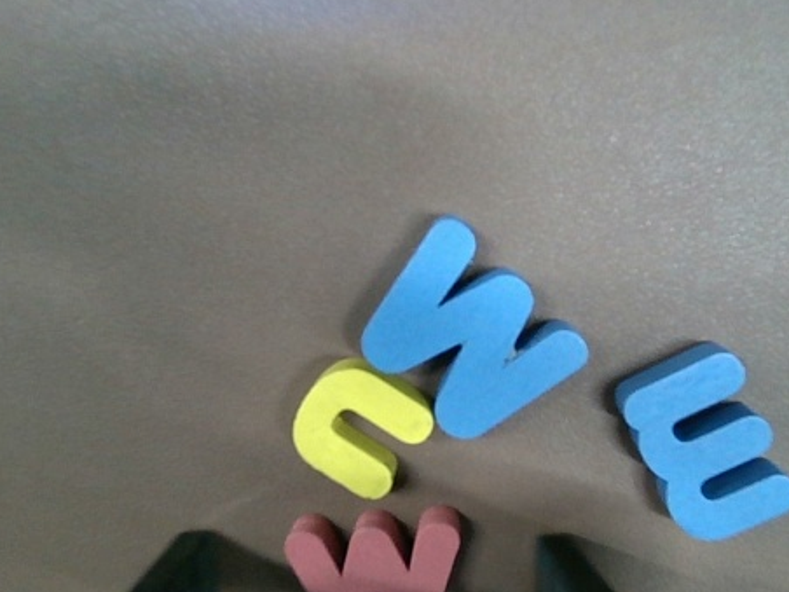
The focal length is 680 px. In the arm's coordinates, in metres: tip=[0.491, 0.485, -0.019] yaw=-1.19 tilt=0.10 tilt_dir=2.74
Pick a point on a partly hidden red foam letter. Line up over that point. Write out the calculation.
Partly hidden red foam letter: at (343, 589)
Spot straight below the gripper: (378, 545)
Gap right in the image ≈ -0.006 m
Gap up in the image ≈ 0.001 m
Image right, in the arm's axes = (cos(yaw), sin(yaw)) = (cos(-1.19), sin(-1.19)) = (0.372, -0.928)
Image up, in the arm's axes = (-sin(yaw), cos(yaw)) = (0.928, 0.372)
Move = gap right × image right + gap up × image up = -0.006 × (0.372, -0.928) + 0.001 × (0.928, 0.372) = (-0.001, 0.006) m
Goal = tip + move = (0.491, 0.485) + (-0.001, 0.006) = (0.490, 0.491) m
Distance to move = √((-0.001)² + 0.006²) = 0.006 m
Lined up to begin with (within 0.02 m)? 0.006 < 0.02, so yes
